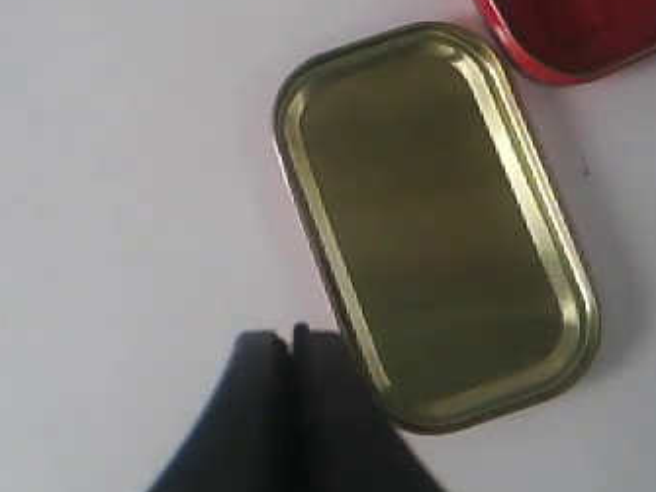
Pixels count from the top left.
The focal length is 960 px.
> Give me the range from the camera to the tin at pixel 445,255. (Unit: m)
It's about 0.335 m away.
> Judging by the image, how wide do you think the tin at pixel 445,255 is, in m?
About 0.086 m, judging by the image.
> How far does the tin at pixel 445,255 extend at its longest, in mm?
It comes to about 136 mm.
